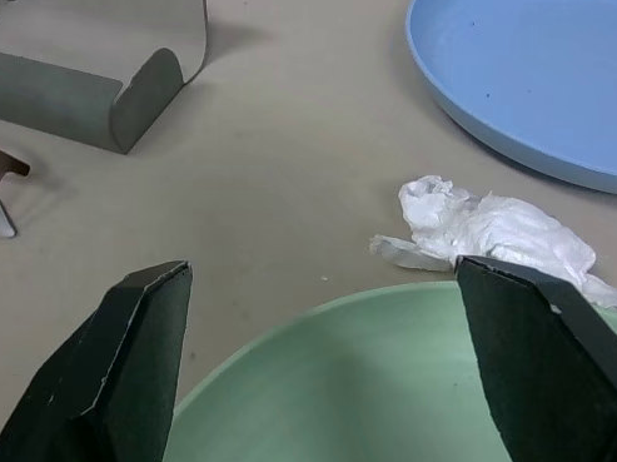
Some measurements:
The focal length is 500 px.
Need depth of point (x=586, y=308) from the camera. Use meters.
Approximately 0.075 m.

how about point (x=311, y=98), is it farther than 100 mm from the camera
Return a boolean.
true

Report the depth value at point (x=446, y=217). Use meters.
0.173 m.

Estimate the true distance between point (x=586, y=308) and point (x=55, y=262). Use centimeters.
roughly 16.9 cm

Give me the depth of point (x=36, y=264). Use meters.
It's 0.176 m away.

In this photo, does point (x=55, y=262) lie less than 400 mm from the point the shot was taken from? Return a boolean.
true

